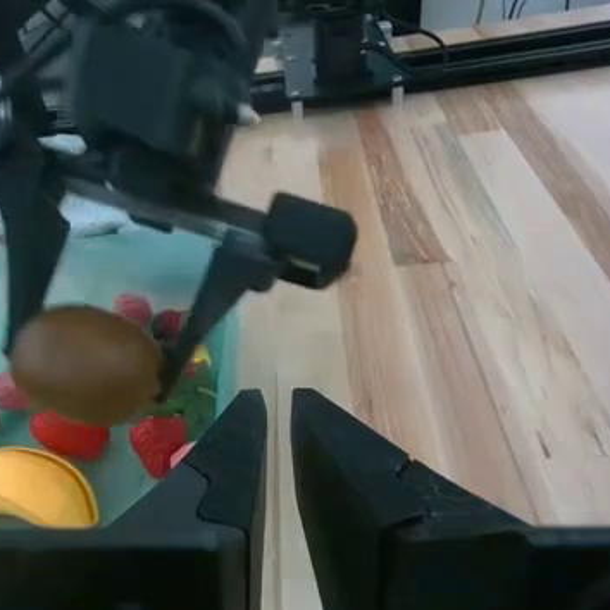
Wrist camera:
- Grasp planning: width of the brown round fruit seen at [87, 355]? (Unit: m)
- 0.064 m
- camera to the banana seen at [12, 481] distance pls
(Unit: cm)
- Maybe 29.3 cm.
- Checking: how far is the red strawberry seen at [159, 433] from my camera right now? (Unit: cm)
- Its depth is about 27.0 cm.
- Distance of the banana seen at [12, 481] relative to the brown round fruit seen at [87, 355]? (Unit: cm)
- I'd say 11.0 cm.
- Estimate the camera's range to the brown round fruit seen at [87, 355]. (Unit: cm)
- About 23.0 cm.
